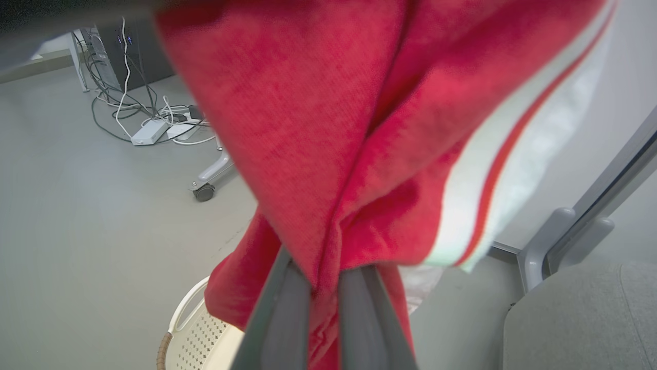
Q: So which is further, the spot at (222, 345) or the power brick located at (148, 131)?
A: My answer is the power brick located at (148, 131).
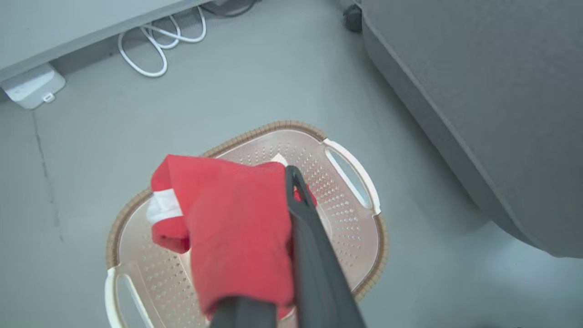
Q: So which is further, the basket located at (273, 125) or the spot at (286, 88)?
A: My answer is the spot at (286, 88).
